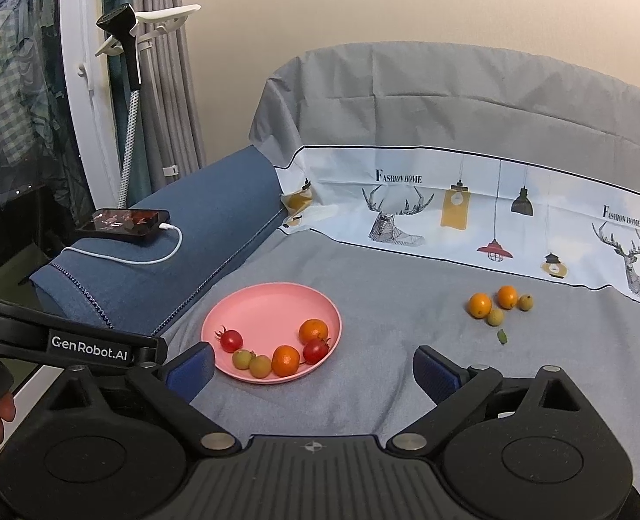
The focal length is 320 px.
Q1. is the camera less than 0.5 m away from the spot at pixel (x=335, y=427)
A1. yes

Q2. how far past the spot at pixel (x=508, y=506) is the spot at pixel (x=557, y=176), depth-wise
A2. 0.57 m

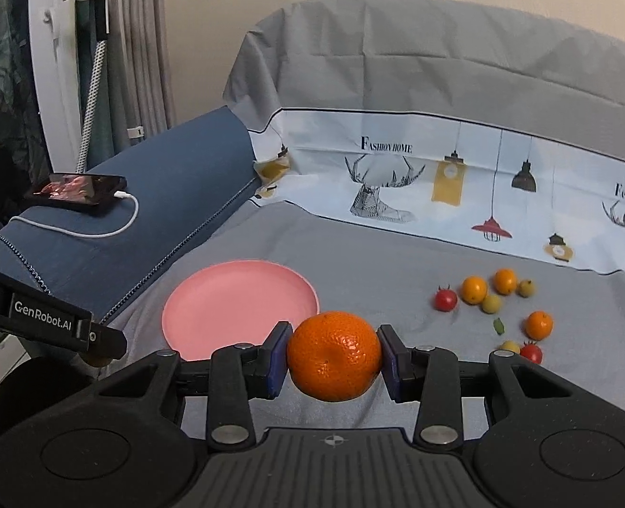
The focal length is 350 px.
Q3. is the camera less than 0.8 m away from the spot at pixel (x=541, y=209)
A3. yes

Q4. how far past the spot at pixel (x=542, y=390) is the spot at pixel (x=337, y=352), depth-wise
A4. 0.04 m

